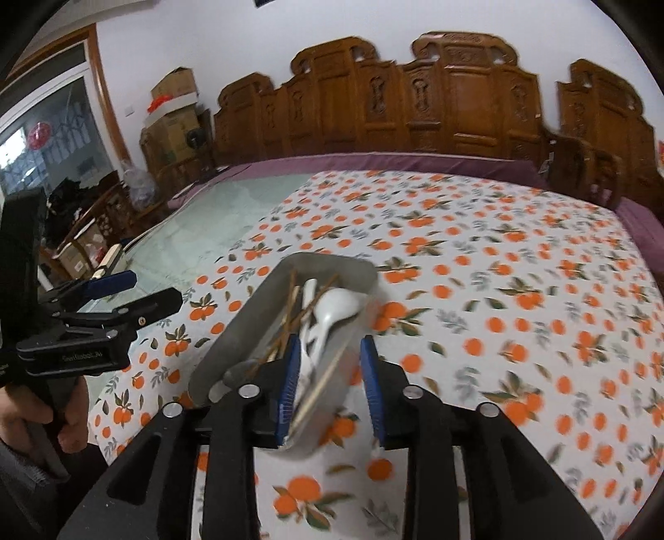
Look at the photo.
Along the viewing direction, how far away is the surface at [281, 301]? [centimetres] approx. 31.1 centimetres
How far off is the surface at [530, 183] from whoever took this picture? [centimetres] approx. 67.7 centimetres
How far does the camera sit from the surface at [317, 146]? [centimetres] approx. 130.3 centimetres
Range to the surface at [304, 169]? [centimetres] approx. 112.7 centimetres
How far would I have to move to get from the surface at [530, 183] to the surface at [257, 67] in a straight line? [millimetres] approx. 1678 millimetres
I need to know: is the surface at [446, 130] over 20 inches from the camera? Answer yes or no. yes
